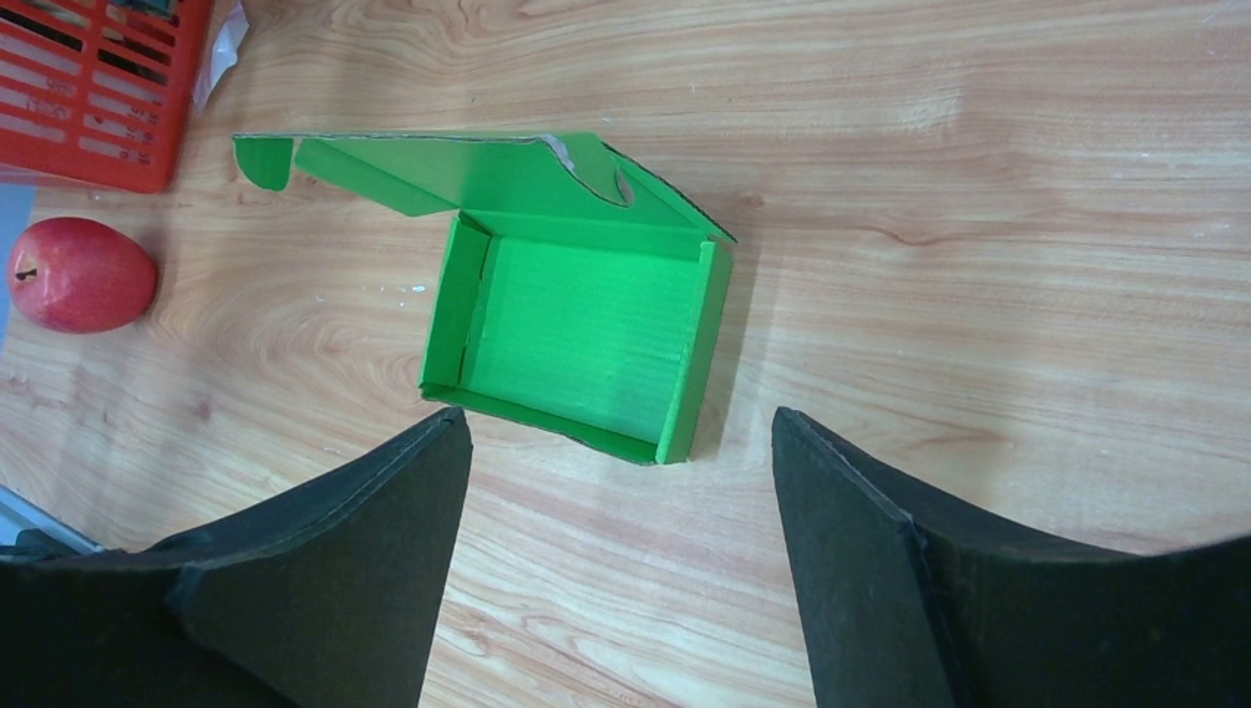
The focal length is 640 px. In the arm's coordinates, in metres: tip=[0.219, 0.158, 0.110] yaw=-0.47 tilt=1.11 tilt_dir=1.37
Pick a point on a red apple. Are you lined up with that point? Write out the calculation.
Red apple: pixel (81, 273)
Spot straight below the gripper: (734, 438)
Error right in the picture ≈ -0.418 m
Error up in the picture ≈ 0.111 m
Picture right, in the arm's axes = (cos(yaw), sin(yaw)) = (cos(-0.47), sin(-0.47)) = (0.892, -0.453)
Picture up, in the arm's axes = (-sin(yaw), cos(yaw)) = (0.453, 0.892)
Move = error right * picture right + error up * picture up = -0.418 * (0.892, -0.453) + 0.111 * (0.453, 0.892) = (-0.323, 0.288) m
Target = tip + move = (0.219, 0.158) + (-0.323, 0.288) = (-0.104, 0.446) m
Length of the move = sqrt((-0.323)^2 + 0.288^2) = 0.433 m
Lined up (within 0.02 m)? 0.433 >= 0.02, so no
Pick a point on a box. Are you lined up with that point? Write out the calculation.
Box: pixel (583, 332)
Spot straight below the gripper: (734, 438)
Error right in the picture ≈ -0.065 m
Error up in the picture ≈ 0.046 m
Picture right, in the arm's axes = (cos(yaw), sin(yaw)) = (cos(-0.47), sin(-0.47)) = (0.892, -0.453)
Picture up, in the arm's axes = (-sin(yaw), cos(yaw)) = (0.453, 0.892)
Move = error right * picture right + error up * picture up = -0.065 * (0.892, -0.453) + 0.046 * (0.453, 0.892) = (-0.037, 0.070) m
Target = tip + move = (0.219, 0.158) + (-0.037, 0.070) = (0.182, 0.228) m
Length of the move = sqrt((-0.037)^2 + 0.070^2) = 0.079 m
Lined up (within 0.02 m)? 0.079 >= 0.02, so no
